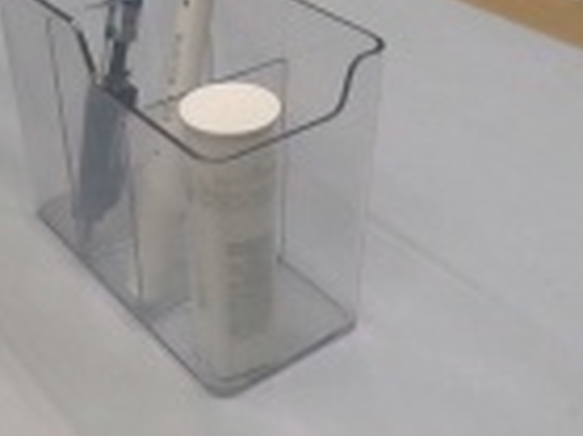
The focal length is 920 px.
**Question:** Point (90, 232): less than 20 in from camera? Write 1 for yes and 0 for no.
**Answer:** 1

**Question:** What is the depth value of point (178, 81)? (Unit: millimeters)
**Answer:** Somewhere near 292 mm.

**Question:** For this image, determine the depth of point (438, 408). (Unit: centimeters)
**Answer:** Estimated at 28.0 cm.

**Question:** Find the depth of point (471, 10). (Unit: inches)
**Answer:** Looks like 20.3 in.

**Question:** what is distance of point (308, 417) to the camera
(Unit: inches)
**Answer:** Point (308, 417) sits about 10.8 in away.

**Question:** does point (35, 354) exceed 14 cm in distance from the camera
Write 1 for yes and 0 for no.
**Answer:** 1

